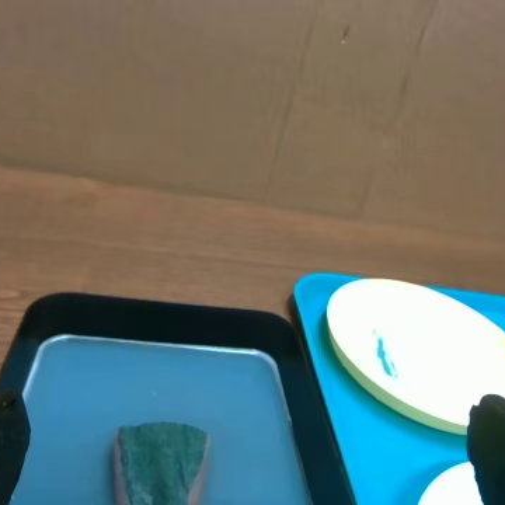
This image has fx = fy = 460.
> After turning this image 90 degrees to the left, is the plate at 424,351 in the top or bottom half? Return JSON.
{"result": "top"}
> Pushing it away from the image centre, which direction does the plate at 424,351 go: left or right? Return JSON.
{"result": "right"}
